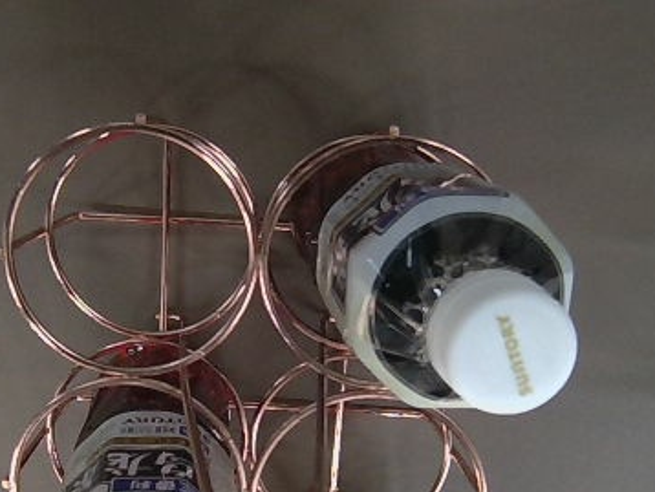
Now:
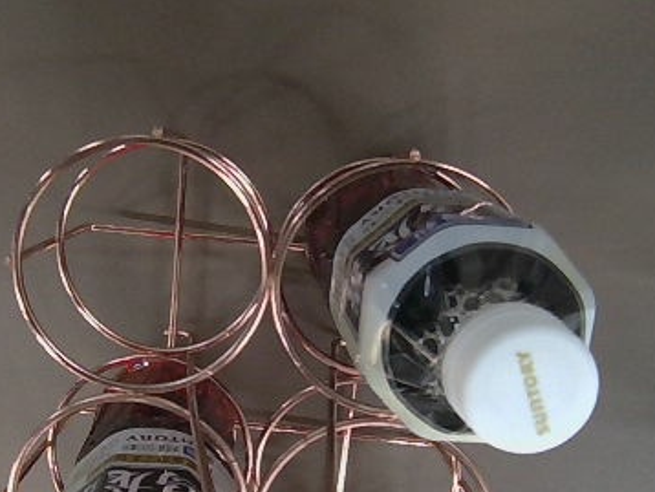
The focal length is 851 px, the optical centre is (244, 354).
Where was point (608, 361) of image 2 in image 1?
[587, 326]
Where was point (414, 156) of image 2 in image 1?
[393, 132]
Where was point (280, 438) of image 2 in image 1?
[274, 415]
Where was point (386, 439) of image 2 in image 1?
[378, 412]
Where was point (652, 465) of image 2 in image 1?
[633, 427]
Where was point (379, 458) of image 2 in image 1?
[372, 432]
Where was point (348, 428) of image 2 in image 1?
[339, 402]
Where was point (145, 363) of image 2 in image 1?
[138, 347]
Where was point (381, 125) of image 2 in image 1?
[363, 102]
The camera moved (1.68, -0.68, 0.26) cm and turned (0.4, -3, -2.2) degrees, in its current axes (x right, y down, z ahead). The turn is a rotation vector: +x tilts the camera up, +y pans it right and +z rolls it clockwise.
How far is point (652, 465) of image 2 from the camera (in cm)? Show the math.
Match in image 1: (633, 427)
Lens distortion: small
Without the rotation = (633, 427) rotated by (-0.4, 3, 2.2) degrees = (685, 451)
Shift in x = 685 − 652 = 33 px
Pixels from centre = 685 − 244 = 441 px
Depth = (focal length × move right − pixels from centre × move ahead) / shift = (851 × 1.68 − 441 × 0.26) / 33 = (1429.68 − 114.66) / 33 = 1315.02 / 33 = 39.8 cm
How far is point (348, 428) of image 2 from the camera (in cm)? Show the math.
Match in image 1: (339, 402)
Lens distortion: small
Without the rotation = (339, 402) rotated by (-0.4, 3, 2.2) degrees = (382, 413)
Shift in x = 382 − 348 = 34 px
Pixels from centre = 382 − 244 = 138 px
Depth = (focal length × move right − pixels from centre × move ahead) / shift = (851 × 1.68 − 138 × 0.26) / 34 = (1429.68 − 35.88) / 34 = 1393.8 / 34 = 41.0 cm
